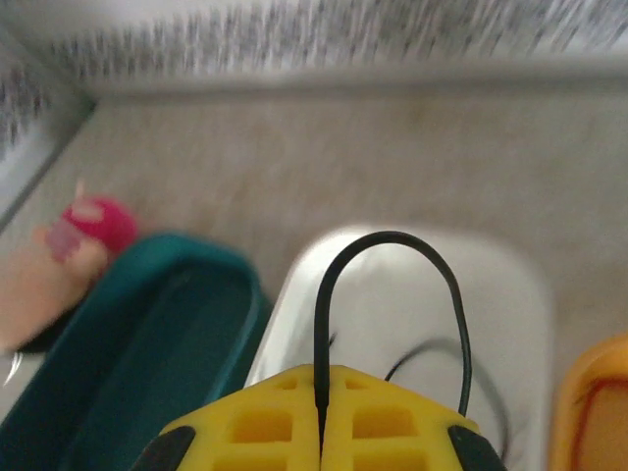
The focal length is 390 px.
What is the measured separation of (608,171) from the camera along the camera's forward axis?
302mm

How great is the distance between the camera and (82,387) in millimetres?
330

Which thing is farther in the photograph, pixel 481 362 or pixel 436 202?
pixel 436 202

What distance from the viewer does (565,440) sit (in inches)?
8.30

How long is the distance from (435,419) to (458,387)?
21.8 centimetres

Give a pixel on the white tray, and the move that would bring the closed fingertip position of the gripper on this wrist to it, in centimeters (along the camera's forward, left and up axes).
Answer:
[422,304], offset (20.0, -8.2, -1.4)

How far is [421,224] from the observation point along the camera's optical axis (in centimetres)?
33.5

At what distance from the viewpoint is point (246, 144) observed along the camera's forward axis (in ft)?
1.536

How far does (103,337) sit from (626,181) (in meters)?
0.448

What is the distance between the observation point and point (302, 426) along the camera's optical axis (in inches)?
2.52

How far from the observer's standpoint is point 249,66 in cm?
49.0

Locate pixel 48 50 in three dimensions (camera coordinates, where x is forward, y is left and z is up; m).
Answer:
(0.604, 0.420, 0.299)

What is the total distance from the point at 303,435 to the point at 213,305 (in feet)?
1.023

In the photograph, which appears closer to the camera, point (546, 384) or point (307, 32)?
point (546, 384)

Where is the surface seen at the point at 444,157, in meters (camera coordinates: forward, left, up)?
(0.362, -0.122, 0.077)

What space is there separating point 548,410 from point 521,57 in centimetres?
31.9

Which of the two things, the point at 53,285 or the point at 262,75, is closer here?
the point at 53,285

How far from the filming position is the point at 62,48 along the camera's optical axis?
1.932 feet
